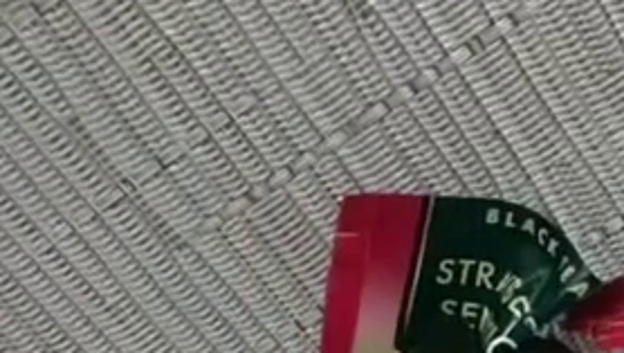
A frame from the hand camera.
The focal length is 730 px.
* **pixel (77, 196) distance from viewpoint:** 90 millimeters.
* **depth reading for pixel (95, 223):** 90 millimeters.
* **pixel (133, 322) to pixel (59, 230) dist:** 14 millimeters.
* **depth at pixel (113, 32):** 83 millimeters.
